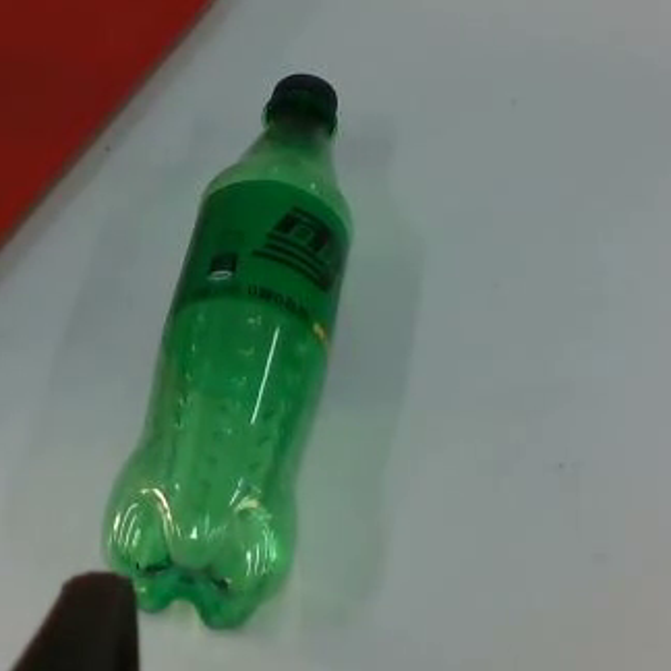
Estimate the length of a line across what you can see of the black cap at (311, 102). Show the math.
Actual size ≈ 2.8 cm
Edge pixels: (272, 95), (337, 107)
Size in pixels = sqrt((337 - 272)^2 + (107 - 95)^2) = 66 px
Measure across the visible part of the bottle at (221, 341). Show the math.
Actual size ≈ 5.8 cm
Edge pixels: (165, 327), (324, 367)
Size in pixels = sqrt((324 - 165)^2 + (367 - 327)^2) = 164 px
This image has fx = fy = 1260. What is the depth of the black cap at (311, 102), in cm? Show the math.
Depth = focal length * actual size / size in pixels = 1260 * 2.8 / 66 = 53.5 cm
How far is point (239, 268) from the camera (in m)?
0.445
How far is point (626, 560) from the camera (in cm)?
43.2
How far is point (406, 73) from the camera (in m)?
0.601
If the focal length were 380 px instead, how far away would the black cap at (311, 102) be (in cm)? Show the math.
Depth = focal length * actual size / size in pixels = 380 * 2.8 / 66 = 16.1 cm
